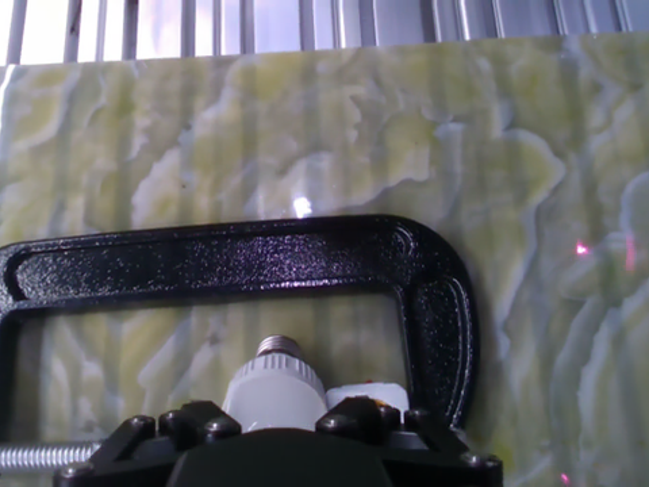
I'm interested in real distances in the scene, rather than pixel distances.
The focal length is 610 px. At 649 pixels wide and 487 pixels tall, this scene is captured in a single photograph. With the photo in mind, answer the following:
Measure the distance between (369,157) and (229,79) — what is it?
10.6cm

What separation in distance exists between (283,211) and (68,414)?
0.17m

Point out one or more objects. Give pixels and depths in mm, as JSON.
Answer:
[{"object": "black cast-iron C-clamp", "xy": [191, 257], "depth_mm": 345}]

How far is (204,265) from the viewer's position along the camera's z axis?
343 mm

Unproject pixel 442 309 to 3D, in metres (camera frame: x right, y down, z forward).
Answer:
(0.063, 0.035, 0.333)

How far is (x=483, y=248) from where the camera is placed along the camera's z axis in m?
0.36

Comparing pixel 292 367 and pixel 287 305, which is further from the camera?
pixel 287 305

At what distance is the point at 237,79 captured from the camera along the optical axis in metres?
0.39

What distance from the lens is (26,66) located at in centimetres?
39.9

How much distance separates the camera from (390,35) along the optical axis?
1.320ft

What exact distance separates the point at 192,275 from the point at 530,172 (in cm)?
20.7

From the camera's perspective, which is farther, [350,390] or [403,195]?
[403,195]

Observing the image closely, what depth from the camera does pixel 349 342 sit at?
0.34 m

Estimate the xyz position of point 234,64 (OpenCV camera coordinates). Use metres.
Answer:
(-0.059, -0.117, 0.397)

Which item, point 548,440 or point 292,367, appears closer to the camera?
point 292,367

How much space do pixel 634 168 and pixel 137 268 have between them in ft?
0.97

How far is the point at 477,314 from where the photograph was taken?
333mm

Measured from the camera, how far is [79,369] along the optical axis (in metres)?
0.34
